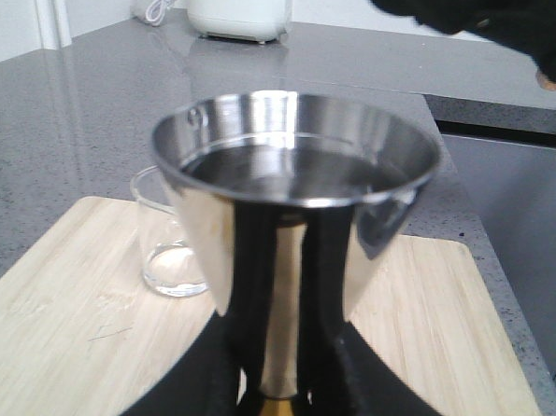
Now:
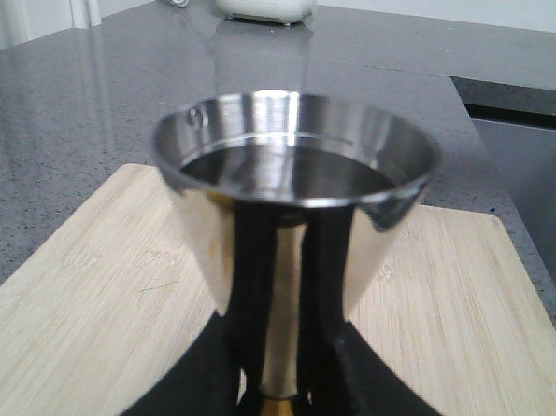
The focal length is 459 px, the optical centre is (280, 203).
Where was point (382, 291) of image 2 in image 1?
hidden
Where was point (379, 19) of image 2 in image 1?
[354, 35]
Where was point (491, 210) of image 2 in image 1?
[461, 234]
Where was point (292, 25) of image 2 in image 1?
[266, 43]
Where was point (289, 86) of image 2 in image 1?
hidden
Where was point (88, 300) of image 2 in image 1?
[33, 353]
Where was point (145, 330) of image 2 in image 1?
[92, 385]
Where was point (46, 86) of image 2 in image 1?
[9, 111]
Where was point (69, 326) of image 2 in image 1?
[11, 383]
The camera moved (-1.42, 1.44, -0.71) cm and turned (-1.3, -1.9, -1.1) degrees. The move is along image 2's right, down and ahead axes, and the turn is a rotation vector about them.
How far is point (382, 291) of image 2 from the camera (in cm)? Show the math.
In image 1: hidden, so can't triangulate
Depth: about 25.0 cm
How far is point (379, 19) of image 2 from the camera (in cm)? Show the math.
In image 1: (354, 35)
Lens distortion: small
Without the rotation = (354, 35) rotated by (1.3, 1.9, 1.1) degrees = (374, 24)
Shift in x = 374 - 379 = -5 px, too small to triangulate
Depth: about 112.0 cm
